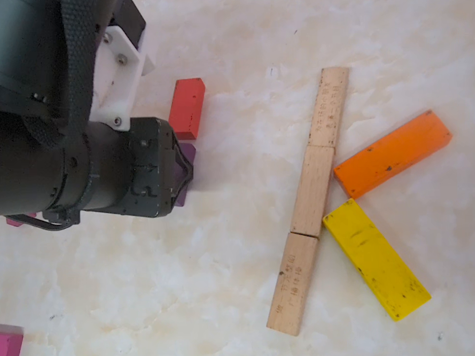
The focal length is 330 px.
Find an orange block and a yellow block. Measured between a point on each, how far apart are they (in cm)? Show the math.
Orange block: pixel (422, 136), depth: about 26.6 cm
Yellow block: pixel (383, 269), depth: about 24.8 cm
Gap in the image plane: about 10.7 cm
Depth gap = 26.6 - 24.8 = 1.8 cm
Straight-line distance = sqrt(gap in the image plane^2 + depth gap^2) = sqrt(10.7^2 + 1.8^2) = 10.9 cm
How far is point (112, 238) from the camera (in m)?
0.34
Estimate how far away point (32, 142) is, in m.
0.17
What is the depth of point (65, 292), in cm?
34.4
